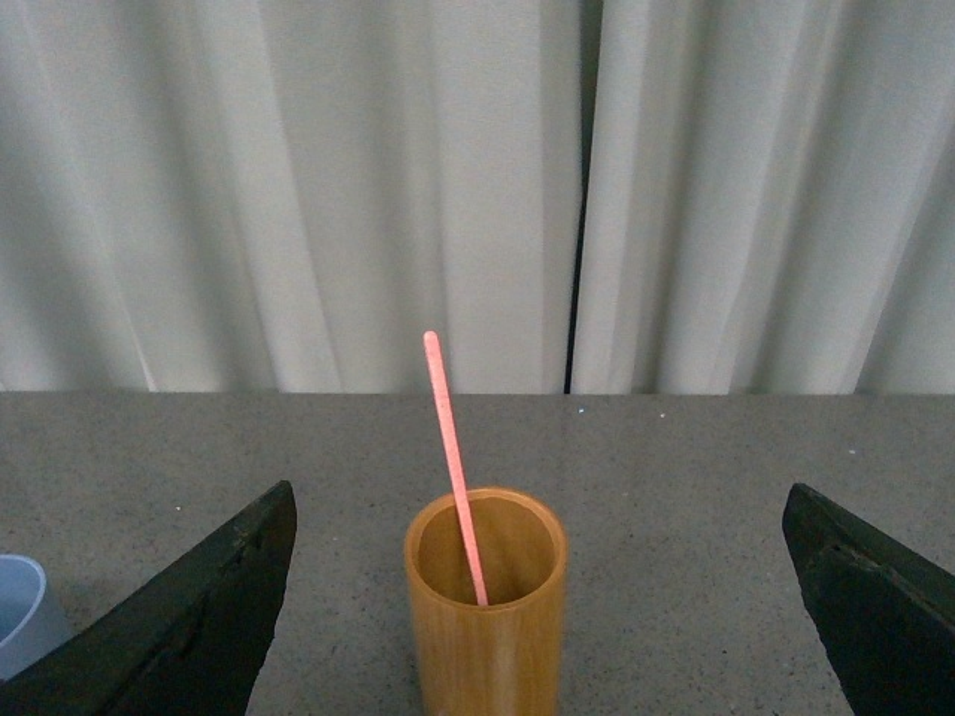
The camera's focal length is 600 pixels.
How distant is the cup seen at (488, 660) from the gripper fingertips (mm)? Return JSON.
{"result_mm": 204}
